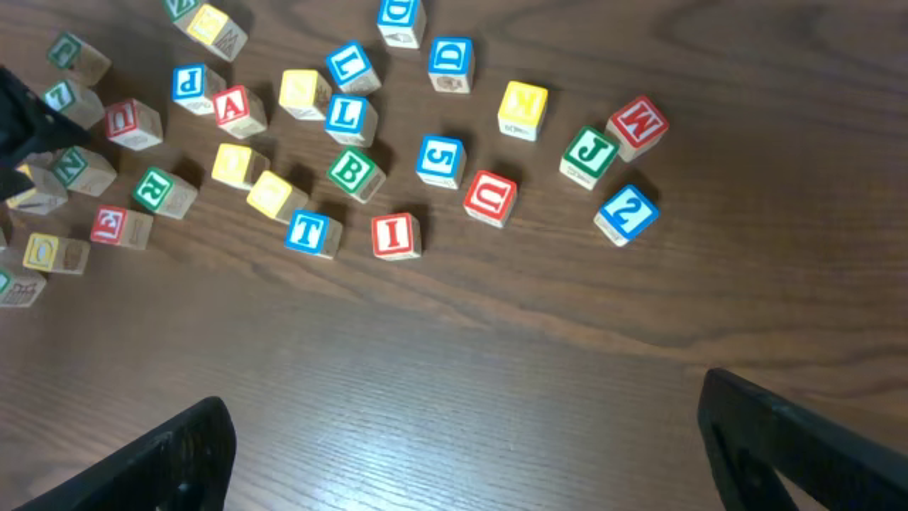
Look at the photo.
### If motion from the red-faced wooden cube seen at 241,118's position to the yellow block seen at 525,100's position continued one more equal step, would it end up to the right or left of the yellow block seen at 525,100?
right

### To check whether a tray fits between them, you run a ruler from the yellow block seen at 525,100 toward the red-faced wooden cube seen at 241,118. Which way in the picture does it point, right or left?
left

